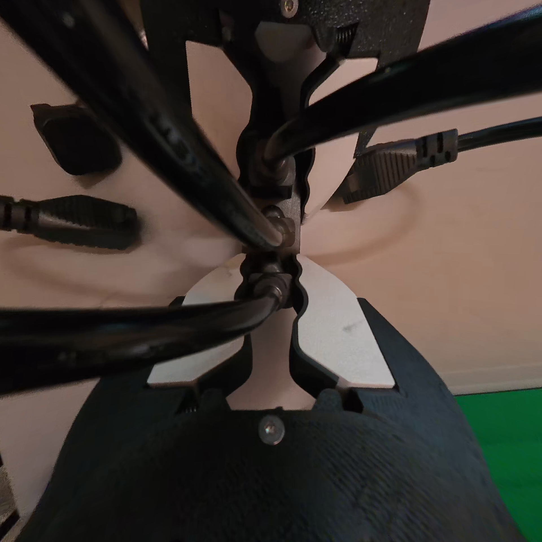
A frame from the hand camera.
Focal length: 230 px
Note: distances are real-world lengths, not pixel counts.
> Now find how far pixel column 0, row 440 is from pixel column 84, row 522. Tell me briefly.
Looks like 25.7 cm.
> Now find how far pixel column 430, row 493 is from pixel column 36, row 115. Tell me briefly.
Looks like 21.4 cm.
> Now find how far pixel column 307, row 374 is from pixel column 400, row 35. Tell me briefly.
Looks like 12.4 cm.
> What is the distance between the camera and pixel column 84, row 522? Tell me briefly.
The camera is 3.8 cm from pixel column 84, row 522.
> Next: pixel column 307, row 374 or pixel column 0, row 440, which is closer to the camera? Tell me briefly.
Pixel column 307, row 374, I think.
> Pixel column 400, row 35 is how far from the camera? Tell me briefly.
Pixel column 400, row 35 sits about 8.3 cm away.
